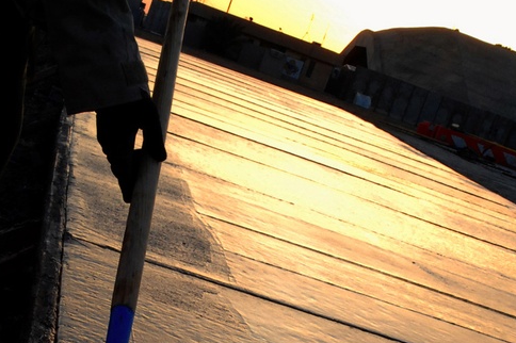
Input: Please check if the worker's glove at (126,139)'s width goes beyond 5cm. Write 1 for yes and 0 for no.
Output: 1
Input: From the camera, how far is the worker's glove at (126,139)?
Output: Approximately 176.6cm.
